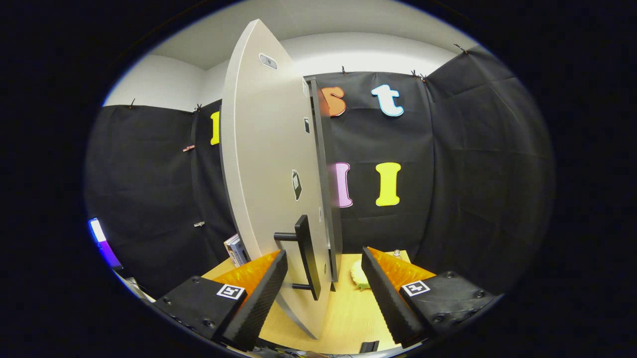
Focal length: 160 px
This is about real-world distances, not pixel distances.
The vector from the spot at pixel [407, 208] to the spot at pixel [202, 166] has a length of one hundred forty-seven centimetres.
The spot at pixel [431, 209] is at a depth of ninety centimetres.
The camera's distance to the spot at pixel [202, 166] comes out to ninety-seven centimetres.
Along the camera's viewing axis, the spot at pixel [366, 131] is eighty-eight centimetres out.
